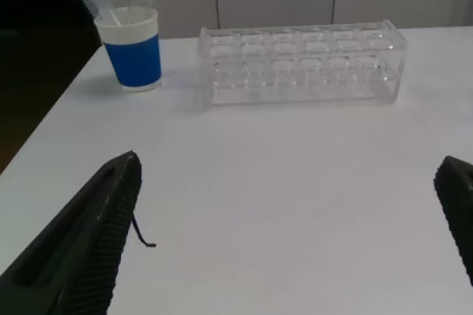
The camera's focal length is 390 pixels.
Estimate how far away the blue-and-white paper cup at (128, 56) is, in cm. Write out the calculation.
Actual size ≈ 10.6 cm
Edge pixels: (125, 7), (131, 90)
Apparent size = √((131 - 125)² + (90 - 7)²) = 83 px
Distance from the camera = focal length × actual size / apparent size = 390 × 10.6 / 83 = 49.8 cm
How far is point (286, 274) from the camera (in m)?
0.291
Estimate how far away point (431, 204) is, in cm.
34.0
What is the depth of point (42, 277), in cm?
7.5
